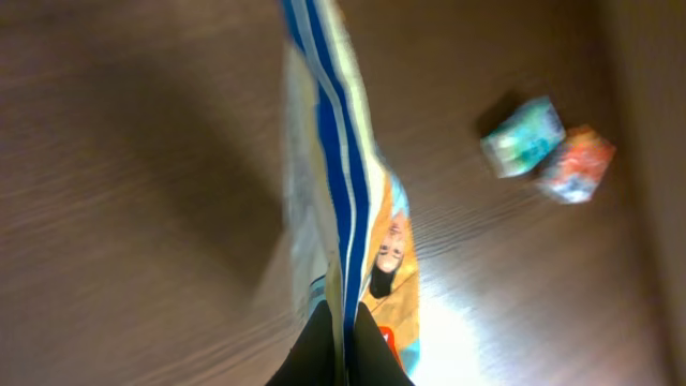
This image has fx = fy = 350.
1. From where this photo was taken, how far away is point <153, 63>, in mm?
The depth is 283 millimeters.
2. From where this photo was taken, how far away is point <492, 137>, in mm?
The depth is 370 millimeters.
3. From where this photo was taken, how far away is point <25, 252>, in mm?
The depth is 259 millimeters.
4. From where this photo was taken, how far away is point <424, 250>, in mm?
The depth is 370 millimeters.
